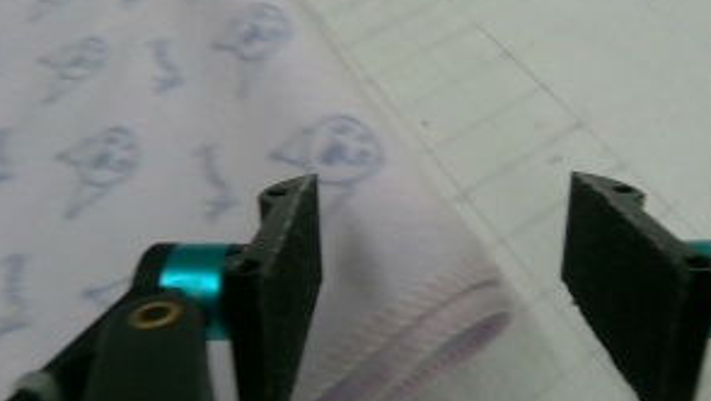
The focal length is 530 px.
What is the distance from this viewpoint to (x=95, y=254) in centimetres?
16.7

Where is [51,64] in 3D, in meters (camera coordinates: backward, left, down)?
(-0.213, 0.119, -0.054)

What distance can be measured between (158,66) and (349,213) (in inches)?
4.61

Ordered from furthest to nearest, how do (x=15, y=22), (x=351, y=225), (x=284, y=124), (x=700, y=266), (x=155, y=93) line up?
(x=15, y=22) → (x=155, y=93) → (x=284, y=124) → (x=351, y=225) → (x=700, y=266)

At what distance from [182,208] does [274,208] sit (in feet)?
0.282

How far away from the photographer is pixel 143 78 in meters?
0.200

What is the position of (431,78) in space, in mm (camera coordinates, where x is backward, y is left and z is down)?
(-182, -27, -43)

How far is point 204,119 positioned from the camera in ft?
0.608

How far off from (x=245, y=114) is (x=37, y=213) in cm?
7.5

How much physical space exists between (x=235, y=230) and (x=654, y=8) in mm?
167

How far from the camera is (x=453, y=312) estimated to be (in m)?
0.098

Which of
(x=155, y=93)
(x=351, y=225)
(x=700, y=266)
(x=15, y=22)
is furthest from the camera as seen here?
(x=15, y=22)

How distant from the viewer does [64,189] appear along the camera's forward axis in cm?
18.1

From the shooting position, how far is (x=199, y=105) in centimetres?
18.9

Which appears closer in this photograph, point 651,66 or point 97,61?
point 651,66

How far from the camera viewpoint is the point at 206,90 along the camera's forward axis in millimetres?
190

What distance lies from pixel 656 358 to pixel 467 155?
9.9 centimetres

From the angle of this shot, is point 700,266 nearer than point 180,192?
Yes

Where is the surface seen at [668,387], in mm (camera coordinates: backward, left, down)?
(-72, -45, 27)

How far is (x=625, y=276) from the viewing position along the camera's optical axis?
0.268ft

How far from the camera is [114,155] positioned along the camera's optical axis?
18.4cm

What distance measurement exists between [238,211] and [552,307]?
9.6cm

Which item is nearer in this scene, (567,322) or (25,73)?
(567,322)
